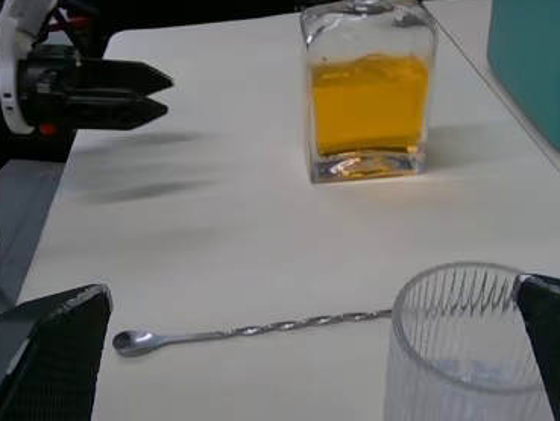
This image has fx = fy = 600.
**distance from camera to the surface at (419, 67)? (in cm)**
approx. 41.0cm

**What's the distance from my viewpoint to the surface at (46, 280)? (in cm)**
approx. 38.4cm

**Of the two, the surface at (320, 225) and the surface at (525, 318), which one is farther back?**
the surface at (320, 225)

